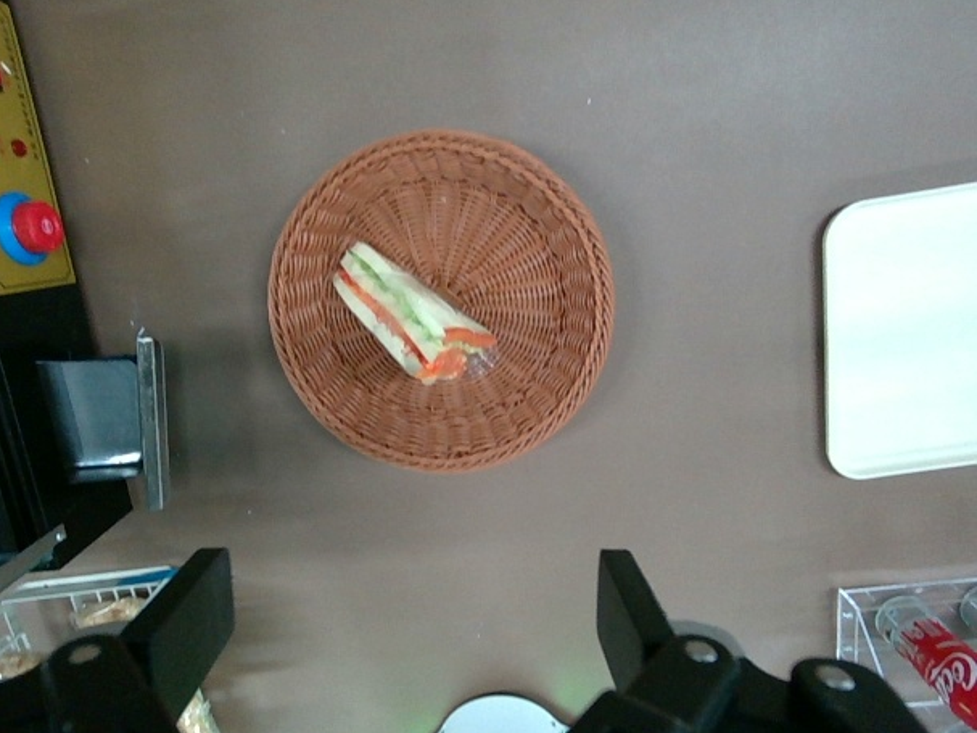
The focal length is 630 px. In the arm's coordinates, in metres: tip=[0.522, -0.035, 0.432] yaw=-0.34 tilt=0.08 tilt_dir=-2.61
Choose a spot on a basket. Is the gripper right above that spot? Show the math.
Basket: at (552, 221)
Where the gripper would land: (471, 325)
Offset right in the picture ≈ 0.068 m
Offset up in the picture ≈ 0.081 m
Picture right, in the arm's axes = (cos(yaw), sin(yaw)) = (cos(-0.34), sin(-0.34)) = (0.943, -0.333)
Picture up, in the arm's axes = (-sin(yaw), cos(yaw)) = (0.333, 0.943)
Move = offset right * picture right + offset up * picture up = 0.068 * (0.943, -0.333) + 0.081 * (0.333, 0.943) = (0.091, 0.054) m
Goal = tip + move = (0.522, -0.035) + (0.091, 0.054) = (0.613, 0.019) m
Length of the move = sqrt(0.091^2 + 0.054^2) = 0.106 m
Lined up (within 0.02 m)? 0.106 >= 0.02, so no
